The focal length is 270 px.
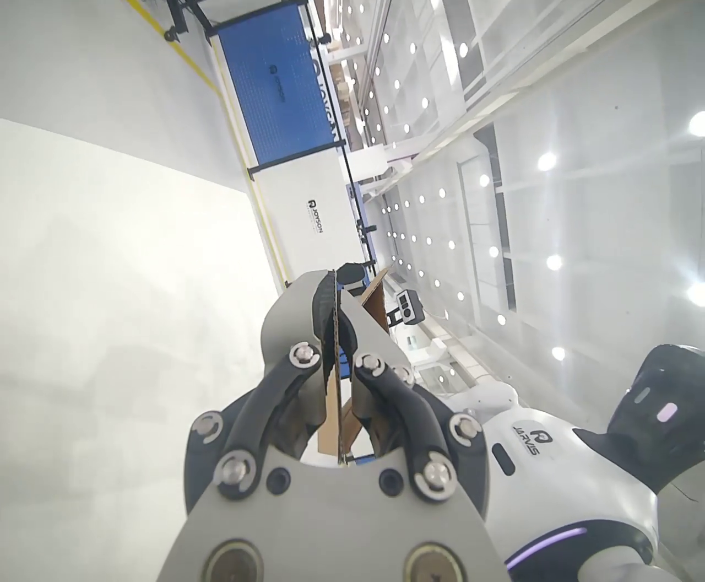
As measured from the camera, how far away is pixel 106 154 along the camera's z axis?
0.29m

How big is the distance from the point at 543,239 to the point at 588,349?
1.98 m

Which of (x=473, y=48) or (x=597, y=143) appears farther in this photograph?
(x=473, y=48)

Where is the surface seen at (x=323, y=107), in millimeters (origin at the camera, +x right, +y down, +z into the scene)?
(-158, -2136, 2921)

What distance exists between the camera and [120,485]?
0.22 metres

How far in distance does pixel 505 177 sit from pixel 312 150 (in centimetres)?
401.9

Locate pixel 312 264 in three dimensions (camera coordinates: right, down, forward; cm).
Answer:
(-32.2, -41.2, 341.5)

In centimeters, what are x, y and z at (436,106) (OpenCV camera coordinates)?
(204.9, -391.2, 525.1)

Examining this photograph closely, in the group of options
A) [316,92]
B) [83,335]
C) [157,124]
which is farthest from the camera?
[316,92]

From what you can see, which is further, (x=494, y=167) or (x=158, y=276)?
(x=494, y=167)

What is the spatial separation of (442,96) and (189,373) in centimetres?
641.8

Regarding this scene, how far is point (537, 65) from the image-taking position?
10.598 feet

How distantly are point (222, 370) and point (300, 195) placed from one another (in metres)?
3.06

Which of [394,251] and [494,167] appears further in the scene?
[394,251]

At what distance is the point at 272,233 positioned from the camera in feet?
10.93

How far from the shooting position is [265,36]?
274.3 cm

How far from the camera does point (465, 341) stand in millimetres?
6980

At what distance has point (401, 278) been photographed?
28.478 feet

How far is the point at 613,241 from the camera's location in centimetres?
346.6

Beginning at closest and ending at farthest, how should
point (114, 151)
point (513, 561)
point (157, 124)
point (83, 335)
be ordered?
point (83, 335) → point (114, 151) → point (513, 561) → point (157, 124)

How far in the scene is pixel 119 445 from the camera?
227mm

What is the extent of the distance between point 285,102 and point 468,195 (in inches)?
181.13

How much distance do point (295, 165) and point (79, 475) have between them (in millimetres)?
3376
